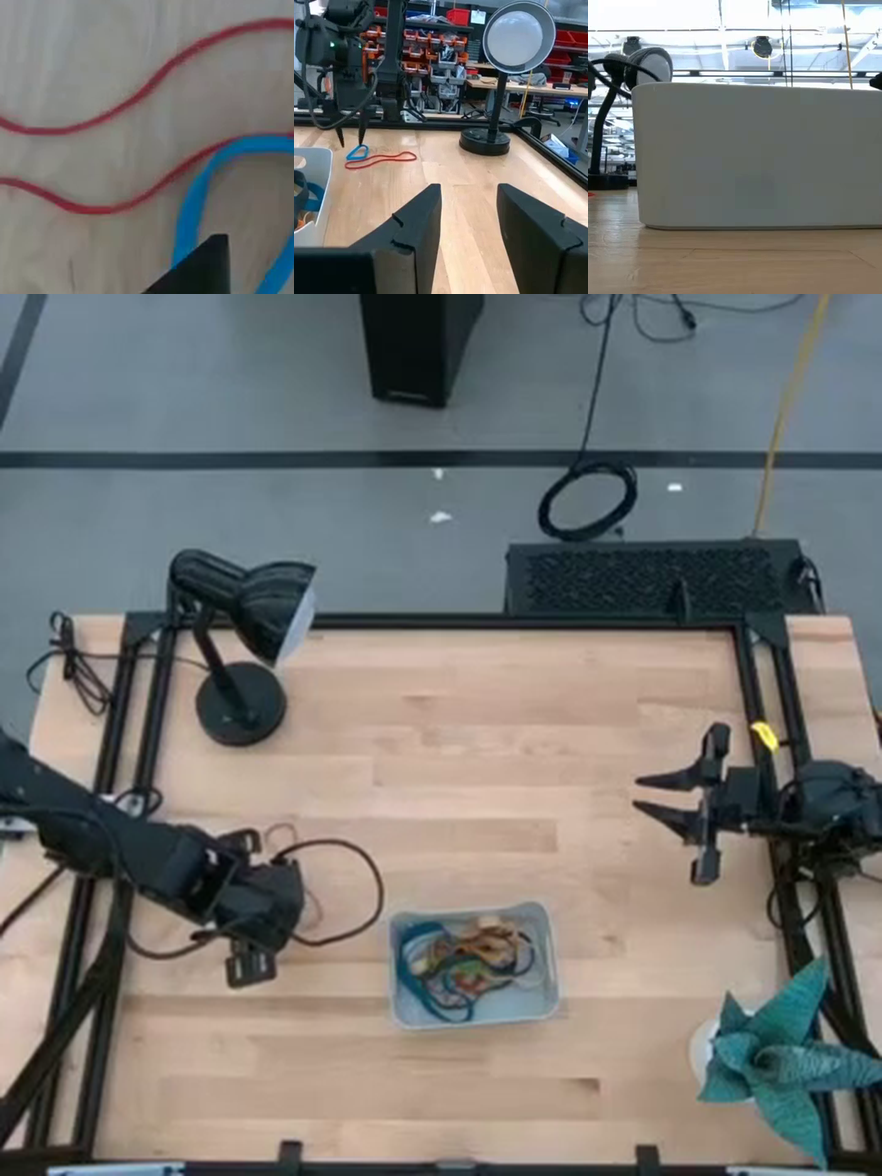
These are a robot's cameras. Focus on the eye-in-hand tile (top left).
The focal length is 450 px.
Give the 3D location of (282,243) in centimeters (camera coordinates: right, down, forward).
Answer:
(3.9, 2.8, 12.2)

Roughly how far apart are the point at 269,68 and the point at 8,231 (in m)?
0.088

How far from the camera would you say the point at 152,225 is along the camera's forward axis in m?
0.130

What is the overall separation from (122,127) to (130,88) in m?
0.011

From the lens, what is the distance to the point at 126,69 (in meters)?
0.129

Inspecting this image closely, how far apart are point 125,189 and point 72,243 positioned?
2.2cm

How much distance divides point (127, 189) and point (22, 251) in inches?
1.42

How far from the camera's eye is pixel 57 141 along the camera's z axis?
0.134 m

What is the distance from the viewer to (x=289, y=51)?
11.9 centimetres

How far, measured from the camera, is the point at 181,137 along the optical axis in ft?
0.415

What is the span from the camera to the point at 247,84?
0.122 meters

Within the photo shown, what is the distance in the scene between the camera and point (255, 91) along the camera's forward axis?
12.1 cm

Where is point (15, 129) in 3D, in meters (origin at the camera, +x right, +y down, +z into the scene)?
(-0.035, -0.005, 0.137)

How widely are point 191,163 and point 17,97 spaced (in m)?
0.052

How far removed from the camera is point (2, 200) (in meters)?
0.139

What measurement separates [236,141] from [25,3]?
0.226 feet

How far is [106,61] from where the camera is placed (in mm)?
130

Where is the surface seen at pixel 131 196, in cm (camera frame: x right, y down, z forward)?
(-0.4, 1.4, 13.1)
